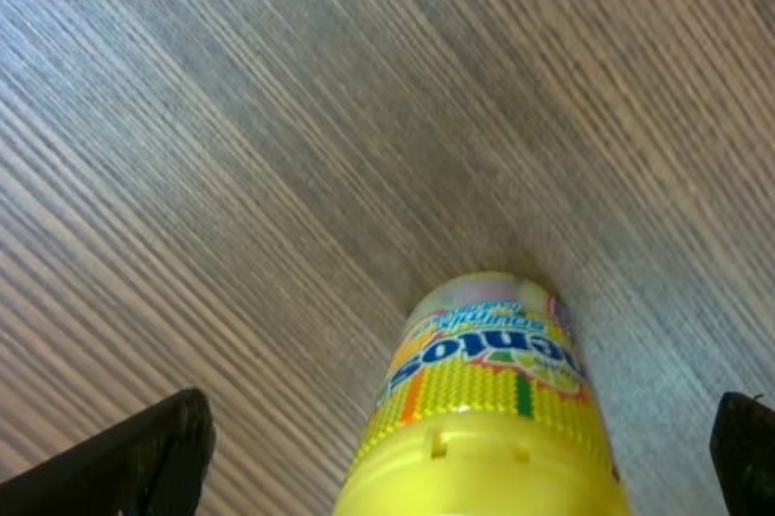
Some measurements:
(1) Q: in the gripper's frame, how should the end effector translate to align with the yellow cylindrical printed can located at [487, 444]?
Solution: 5 mm right, 2 mm down
